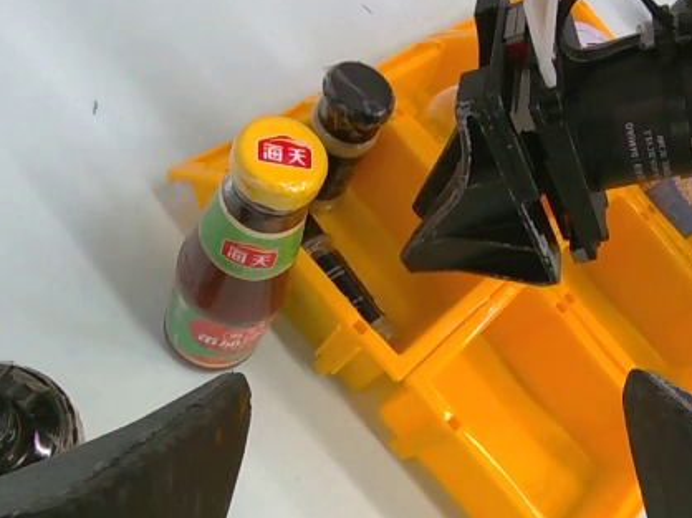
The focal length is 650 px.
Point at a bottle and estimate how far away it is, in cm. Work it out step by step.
Location: (235, 259)
Opposite edges: (198, 227), (294, 258)
Span in pixels = sqrt((294 - 198)^2 + (258 - 227)^2) = 101 px
Actual span: about 4.1 cm
Distance from the camera = focal length * actual span / span in pixels = 650 * 4.1 / 101 = 26.4 cm
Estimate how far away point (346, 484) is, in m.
0.385
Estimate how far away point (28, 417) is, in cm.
23.0
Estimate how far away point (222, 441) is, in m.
0.132
